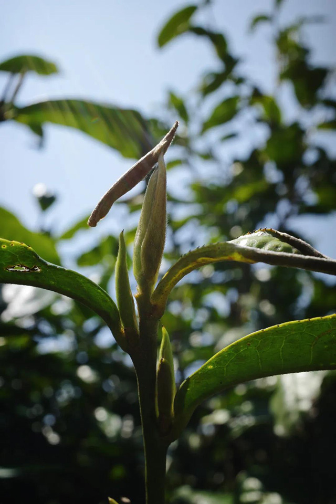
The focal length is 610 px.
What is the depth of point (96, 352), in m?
0.308
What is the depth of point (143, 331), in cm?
9.8
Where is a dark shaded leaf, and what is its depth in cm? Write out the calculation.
Pixel: (176, 25)
Edges: (158, 44), (195, 5)
Size in pixels = √((195 - 158)² + (44 - 5)²) = 54 px
True size ≈ 3.3 cm
Depth = focal length · true size / size in pixels = 610 · 3.3 / 54 = 37.3 cm
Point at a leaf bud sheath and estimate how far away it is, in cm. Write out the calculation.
Pixel: (151, 230)
Edges: (142, 292), (161, 154)
Size in pixels = √((161 - 142)² + (292 - 154)²) = 139 px
True size ≈ 2.2 cm
Depth = focal length · true size / size in pixels = 610 · 2.2 / 139 = 9.7 cm
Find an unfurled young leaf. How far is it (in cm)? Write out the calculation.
Pixel: (165, 384)
Edges: (164, 327), (165, 431)
Size in pixels = √((165 - 164)² + (431 - 327)²) = 104 px
True size ≈ 1.7 cm
Depth = focal length · true size / size in pixels = 610 · 1.7 / 104 = 10.0 cm
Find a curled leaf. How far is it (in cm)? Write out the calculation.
Pixel: (130, 177)
Edges: (87, 223), (178, 122)
Size in pixels = √((178 - 87)² + (223 - 122)²) = 136 px
True size ≈ 2.1 cm
Depth = focal length · true size / size in pixels = 610 · 2.1 / 136 = 9.4 cm
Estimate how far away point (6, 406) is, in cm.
24.4
